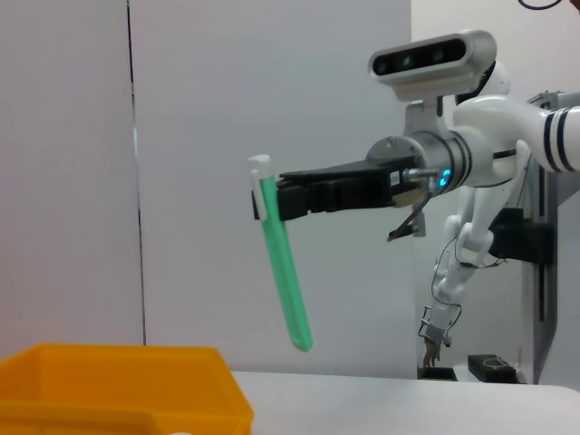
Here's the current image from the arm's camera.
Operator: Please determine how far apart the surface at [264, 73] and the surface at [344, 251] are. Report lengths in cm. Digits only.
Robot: 27.5
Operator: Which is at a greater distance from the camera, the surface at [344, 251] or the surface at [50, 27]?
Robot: surface at [344, 251]
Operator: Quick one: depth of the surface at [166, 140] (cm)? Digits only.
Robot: 81.3
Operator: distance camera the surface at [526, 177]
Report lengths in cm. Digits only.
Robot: 186.7
